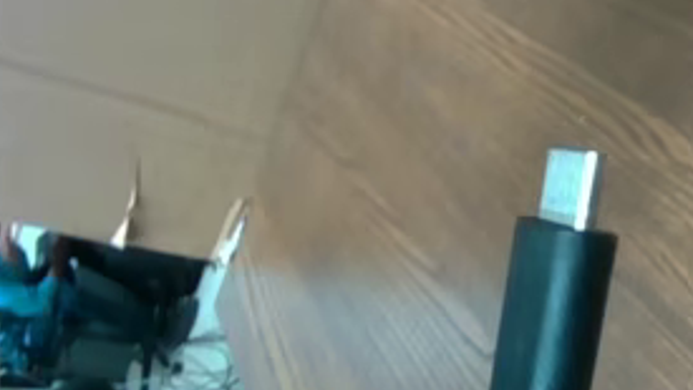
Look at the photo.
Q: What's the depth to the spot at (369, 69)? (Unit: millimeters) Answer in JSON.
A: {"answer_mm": 696}
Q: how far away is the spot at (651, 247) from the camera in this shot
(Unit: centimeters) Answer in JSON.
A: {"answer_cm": 37.2}
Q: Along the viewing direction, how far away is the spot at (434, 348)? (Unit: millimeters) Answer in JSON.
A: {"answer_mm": 518}
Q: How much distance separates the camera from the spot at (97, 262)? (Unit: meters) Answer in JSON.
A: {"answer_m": 3.183}
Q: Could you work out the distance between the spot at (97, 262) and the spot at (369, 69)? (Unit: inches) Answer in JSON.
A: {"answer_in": 105.0}
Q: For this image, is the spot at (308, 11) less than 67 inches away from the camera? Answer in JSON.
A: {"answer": true}
